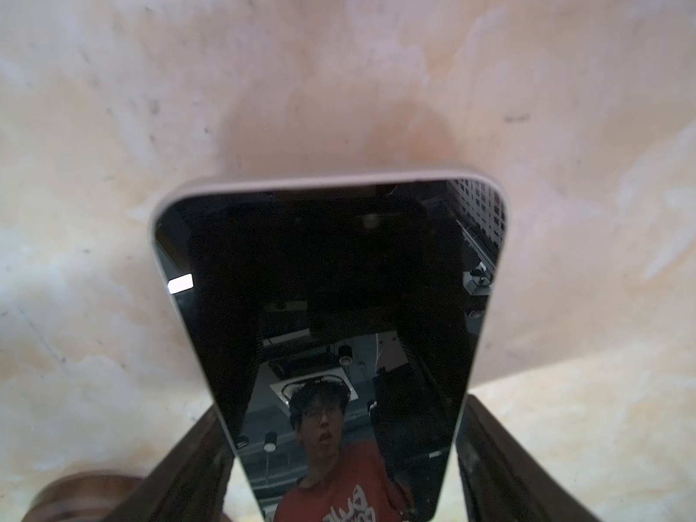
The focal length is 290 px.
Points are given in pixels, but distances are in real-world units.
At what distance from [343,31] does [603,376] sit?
0.130m

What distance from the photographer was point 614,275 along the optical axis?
0.286 ft

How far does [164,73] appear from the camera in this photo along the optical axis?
0.202 ft

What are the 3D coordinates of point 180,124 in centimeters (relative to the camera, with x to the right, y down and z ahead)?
(-3.9, -2.9, 6.6)

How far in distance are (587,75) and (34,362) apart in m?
0.172

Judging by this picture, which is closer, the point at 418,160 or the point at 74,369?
the point at 418,160

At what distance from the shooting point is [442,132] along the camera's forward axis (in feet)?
0.225

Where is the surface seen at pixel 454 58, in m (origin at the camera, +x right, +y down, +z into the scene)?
(0.023, -0.041, 0.063)

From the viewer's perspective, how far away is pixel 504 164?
0.238ft

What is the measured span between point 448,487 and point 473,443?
0.072 metres

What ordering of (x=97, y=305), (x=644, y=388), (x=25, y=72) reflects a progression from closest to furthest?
1. (x=25, y=72)
2. (x=97, y=305)
3. (x=644, y=388)

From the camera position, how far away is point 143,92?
2.48 inches

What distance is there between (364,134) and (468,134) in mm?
25

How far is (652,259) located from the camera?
85mm

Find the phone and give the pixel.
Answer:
(329, 279)

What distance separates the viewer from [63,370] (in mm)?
95

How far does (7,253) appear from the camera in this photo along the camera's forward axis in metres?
0.078

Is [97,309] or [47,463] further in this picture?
[47,463]
